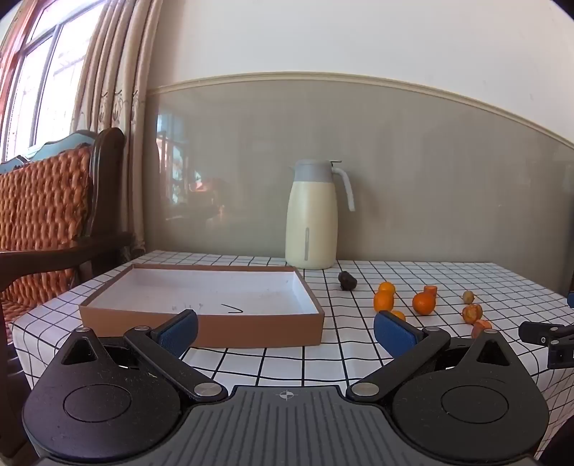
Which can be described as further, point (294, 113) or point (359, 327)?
point (294, 113)

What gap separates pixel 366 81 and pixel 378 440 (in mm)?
887

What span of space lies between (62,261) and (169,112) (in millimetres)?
581

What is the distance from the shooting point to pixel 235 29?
69.6 cm

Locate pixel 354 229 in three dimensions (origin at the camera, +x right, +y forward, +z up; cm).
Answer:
(20.1, 78.3, 5.4)

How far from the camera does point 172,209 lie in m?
0.813

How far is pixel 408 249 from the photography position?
78.2 cm

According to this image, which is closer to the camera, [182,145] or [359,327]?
[359,327]

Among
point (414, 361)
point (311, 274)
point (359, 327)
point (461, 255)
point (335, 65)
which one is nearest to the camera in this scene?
point (414, 361)

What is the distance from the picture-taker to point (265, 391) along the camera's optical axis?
0.060 m

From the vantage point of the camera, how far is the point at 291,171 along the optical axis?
767mm

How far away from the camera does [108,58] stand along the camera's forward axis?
2.080 ft

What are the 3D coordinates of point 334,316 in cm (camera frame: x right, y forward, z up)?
(7.7, 42.0, -11.1)

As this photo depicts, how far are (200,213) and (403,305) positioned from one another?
0.636 meters

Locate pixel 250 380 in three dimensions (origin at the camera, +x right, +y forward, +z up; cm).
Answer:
(-3.8, 25.7, -14.0)

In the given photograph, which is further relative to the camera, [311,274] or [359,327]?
[311,274]

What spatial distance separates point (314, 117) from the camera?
2.403 ft

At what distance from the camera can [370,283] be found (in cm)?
57.5

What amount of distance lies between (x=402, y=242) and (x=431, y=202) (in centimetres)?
16.3

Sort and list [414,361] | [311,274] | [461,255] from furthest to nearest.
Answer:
1. [461,255]
2. [311,274]
3. [414,361]

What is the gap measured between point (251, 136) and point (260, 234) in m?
0.298

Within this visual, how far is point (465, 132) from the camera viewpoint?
2.287ft

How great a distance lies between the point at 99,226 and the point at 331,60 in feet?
2.897
